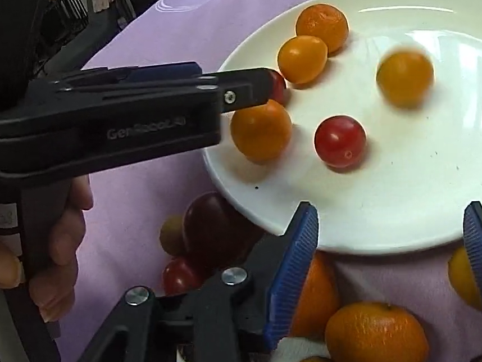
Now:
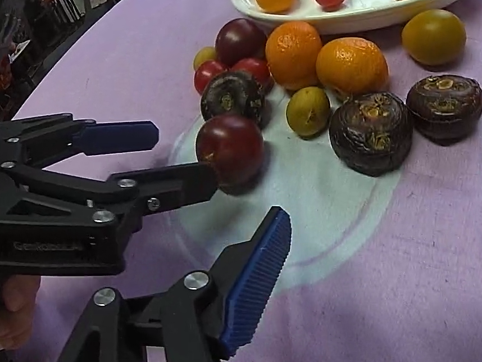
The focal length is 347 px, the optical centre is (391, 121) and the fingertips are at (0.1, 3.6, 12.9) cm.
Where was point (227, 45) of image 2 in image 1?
[198, 237]
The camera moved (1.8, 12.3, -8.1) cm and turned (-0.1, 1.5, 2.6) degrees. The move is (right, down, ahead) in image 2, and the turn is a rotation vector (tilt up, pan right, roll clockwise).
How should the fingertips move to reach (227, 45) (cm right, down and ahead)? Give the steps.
Match in image 1: (198, 237)
Lens distortion: too large to triangulate
Depth by eye ≈ 23.2 cm
Right of the camera ≈ -12.2 cm
Down from the camera ≈ -5.7 cm
From the fingertips = (right, down, depth) - fingertips = (-12.2, -5.7, 23.2) - (0.1, 3.6, 12.9) = (-12.3, -9.3, 10.3) cm
If I closed now, would that point be between the fingertips? no
